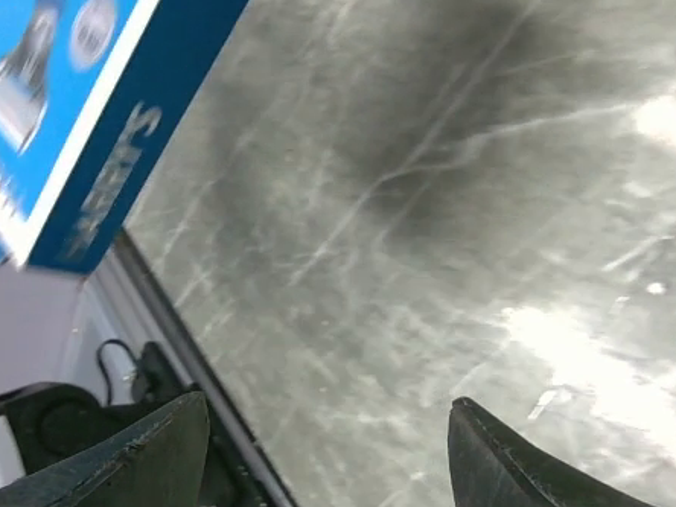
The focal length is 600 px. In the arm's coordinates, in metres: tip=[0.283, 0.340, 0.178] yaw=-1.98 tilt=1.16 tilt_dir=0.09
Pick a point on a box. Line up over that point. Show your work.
Box: at (78, 70)
Spot straight below the gripper: (618, 393)
Error right in the image ≈ -0.117 m
Error up in the image ≈ 0.125 m
Image right, in the arm's axes = (cos(yaw), sin(yaw)) = (cos(-1.98), sin(-1.98)) = (-0.398, -0.917)
Image up, in the arm's axes = (-sin(yaw), cos(yaw)) = (0.917, -0.398)
Move = error right × image right + error up × image up = -0.117 × (-0.398, -0.917) + 0.125 × (0.917, -0.398) = (0.161, 0.058) m
Target = tip + move = (0.283, 0.340) + (0.161, 0.058) = (0.444, 0.398) m
Distance to move = √(0.161² + 0.058²) = 0.171 m
Lined up to begin with (within 0.02 m)? 0.171 ≥ 0.02, so no
